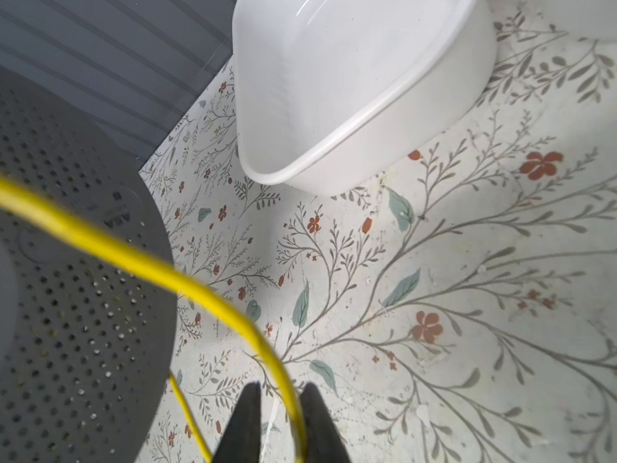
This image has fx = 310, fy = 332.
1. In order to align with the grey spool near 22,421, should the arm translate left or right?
left
